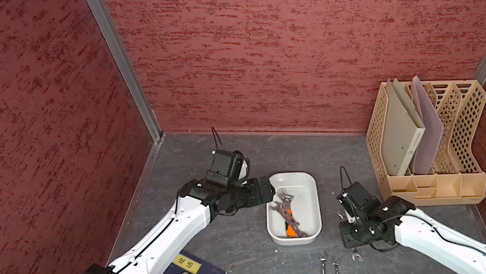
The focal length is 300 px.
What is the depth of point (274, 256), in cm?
91.0
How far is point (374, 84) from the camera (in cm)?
107.7
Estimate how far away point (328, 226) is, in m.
0.973
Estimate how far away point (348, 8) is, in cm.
87.5
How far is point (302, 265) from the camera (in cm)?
89.5
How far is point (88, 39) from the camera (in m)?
0.847
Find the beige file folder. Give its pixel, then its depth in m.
(403, 135), 0.865 m
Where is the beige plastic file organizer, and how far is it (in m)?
(456, 175), 1.008 m
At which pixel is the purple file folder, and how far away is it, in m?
(425, 157), 1.008 m
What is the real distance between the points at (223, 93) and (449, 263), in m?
0.897
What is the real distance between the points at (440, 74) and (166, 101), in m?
1.000
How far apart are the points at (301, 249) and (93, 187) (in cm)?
63.1
